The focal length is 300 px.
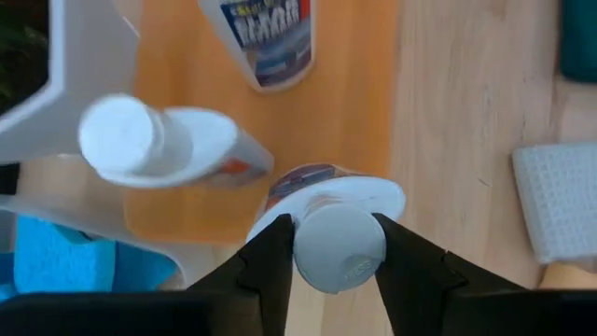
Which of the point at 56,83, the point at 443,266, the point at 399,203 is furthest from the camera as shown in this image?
the point at 56,83

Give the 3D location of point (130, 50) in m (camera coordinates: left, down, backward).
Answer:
(0.122, -0.086, -0.214)

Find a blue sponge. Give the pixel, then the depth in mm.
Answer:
[56, 266], 203 mm

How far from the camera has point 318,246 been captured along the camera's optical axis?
90 mm

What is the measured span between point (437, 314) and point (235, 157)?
10.4 centimetres

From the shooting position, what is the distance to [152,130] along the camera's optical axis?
0.322 feet

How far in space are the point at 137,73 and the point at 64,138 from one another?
0.232 ft

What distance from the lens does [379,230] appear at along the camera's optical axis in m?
0.091

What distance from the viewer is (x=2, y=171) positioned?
27.7 cm

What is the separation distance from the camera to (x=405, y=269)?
7.6 centimetres

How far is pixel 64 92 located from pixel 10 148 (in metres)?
0.054

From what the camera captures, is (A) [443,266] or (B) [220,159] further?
(B) [220,159]

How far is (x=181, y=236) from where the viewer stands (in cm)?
26.3

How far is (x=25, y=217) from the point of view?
8.62 inches

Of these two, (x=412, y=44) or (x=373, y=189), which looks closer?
(x=373, y=189)

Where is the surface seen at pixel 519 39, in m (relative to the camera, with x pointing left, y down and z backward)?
(-0.199, -0.119, -0.272)

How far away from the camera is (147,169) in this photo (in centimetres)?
10.5
